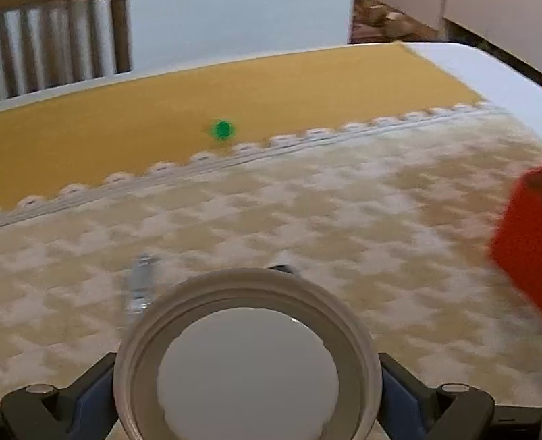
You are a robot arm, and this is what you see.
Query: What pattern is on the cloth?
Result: A beige and brown houndstooth-like check
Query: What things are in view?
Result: A round pale object at the gripper, a patterned cloth with a scalloped edge on a yellowish-brown surface, a red object at the right, and a small green spot.
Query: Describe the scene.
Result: A wrist or gripper camera looks across a yellowish-brown surface partly covered by a beige and brown patterned cloth. A round, pale object with a raised rim is close to the camera between dark gripper parts. Part of a red object shows at the right edge, and dark vertical slats are visible at the top left.
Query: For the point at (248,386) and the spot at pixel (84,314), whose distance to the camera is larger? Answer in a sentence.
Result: The spot at pixel (84,314) lies farther out.
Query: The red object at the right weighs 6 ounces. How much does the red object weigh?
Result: 6 ounces
